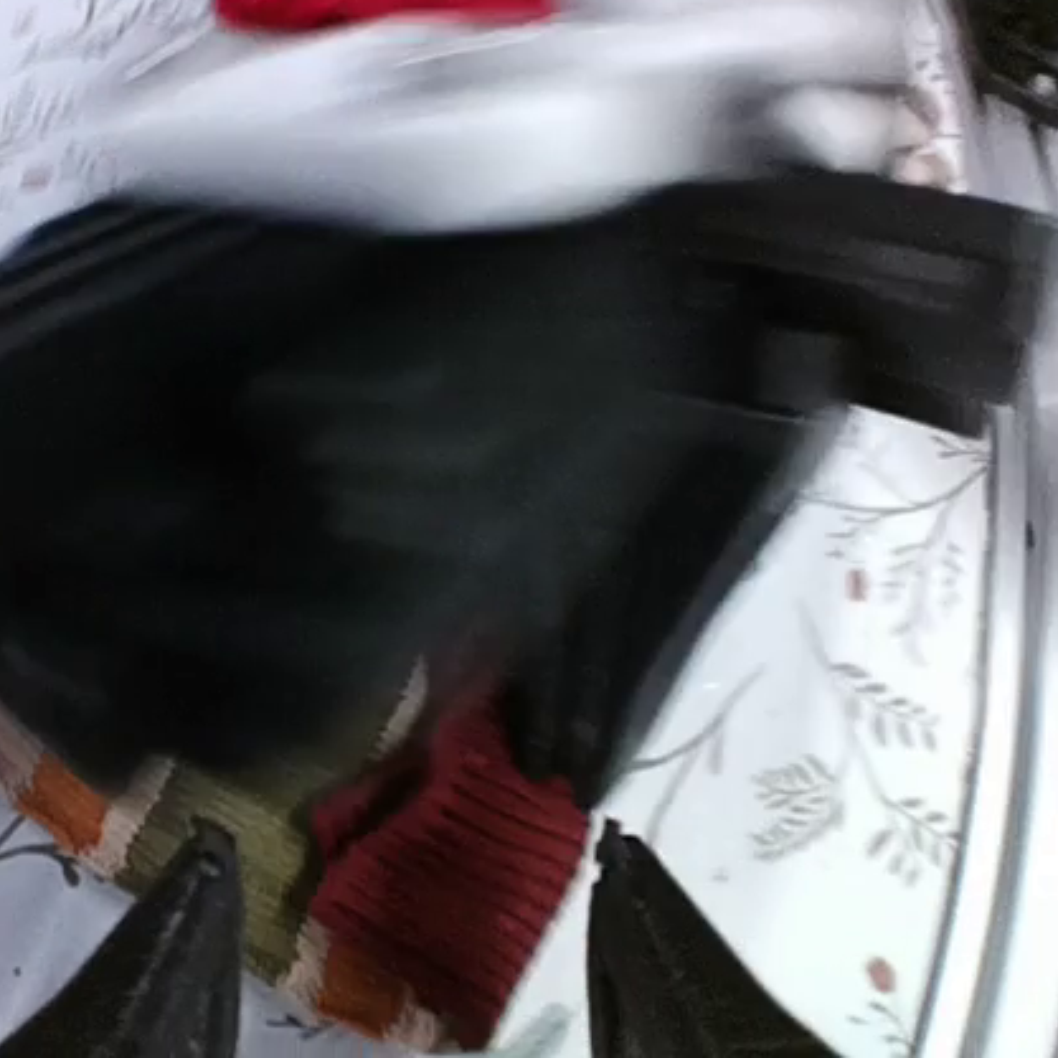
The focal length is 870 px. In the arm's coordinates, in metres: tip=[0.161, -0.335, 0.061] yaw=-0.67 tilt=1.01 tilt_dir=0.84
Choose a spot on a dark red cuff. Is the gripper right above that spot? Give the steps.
Dark red cuff: at (457, 881)
Where the gripper would land: (388, 894)
Error right in the picture ≈ 0.009 m
Error up in the picture ≈ 0.001 m
Picture right, in the arm's axes = (cos(yaw), sin(yaw)) = (cos(-0.67), sin(-0.67)) = (0.784, -0.621)
Picture up, in the arm's axes = (-sin(yaw), cos(yaw)) = (0.621, 0.784)
Move = error right × picture right + error up × picture up = 0.009 × (0.784, -0.621) + 0.001 × (0.621, 0.784) = (0.008, -0.005) m
Target = tip + move = (0.161, -0.335) + (0.008, -0.005) = (0.169, -0.340) m
Distance to move = √(0.008² + (-0.005)²) = 0.009 m
Lined up (within 0.02 m)? 0.009 < 0.02, so yes
